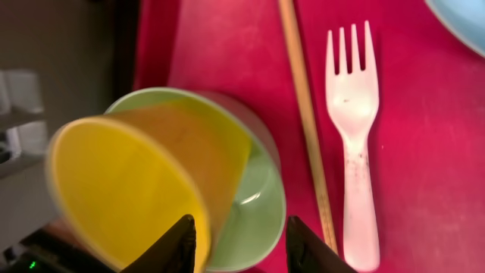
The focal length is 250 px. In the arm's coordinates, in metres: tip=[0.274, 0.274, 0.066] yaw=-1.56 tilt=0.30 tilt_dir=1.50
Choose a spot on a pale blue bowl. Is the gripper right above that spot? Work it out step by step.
Pale blue bowl: at (460, 14)
Spot straight below the gripper: (269, 158)
Error right in the picture ≈ 0.074 m
Error up in the picture ≈ 0.075 m
Picture right, in the arm's axes = (cos(yaw), sin(yaw)) = (cos(-1.56), sin(-1.56)) = (0.011, -1.000)
Picture up, in the arm's axes = (-sin(yaw), cos(yaw)) = (1.000, 0.011)
Move = error right × picture right + error up × picture up = 0.074 × (0.011, -1.000) + 0.075 × (1.000, 0.011) = (0.076, -0.073) m
Goal = tip + move = (0.274, 0.274) + (0.076, -0.073) = (0.350, 0.201) m
Distance to move = √(0.076² + (-0.073)²) = 0.105 m
Lined up (within 0.02 m)? 0.105 ≥ 0.02, so no
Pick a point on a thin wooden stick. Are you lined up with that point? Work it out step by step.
Thin wooden stick: at (308, 124)
Spot straight below the gripper: (269, 158)
Error right in the picture ≈ 0.020 m
Error up in the picture ≈ 0.019 m
Picture right, in the arm's axes = (cos(yaw), sin(yaw)) = (cos(-1.56), sin(-1.56)) = (0.011, -1.000)
Picture up, in the arm's axes = (-sin(yaw), cos(yaw)) = (1.000, 0.011)
Move = error right × picture right + error up × picture up = 0.020 × (0.011, -1.000) + 0.019 × (1.000, 0.011) = (0.019, -0.020) m
Goal = tip + move = (0.274, 0.274) + (0.019, -0.020) = (0.293, 0.254) m
Distance to move = √(0.019² + (-0.020)²) = 0.028 m
Lined up (within 0.02 m)? 0.028 ≥ 0.02, so no
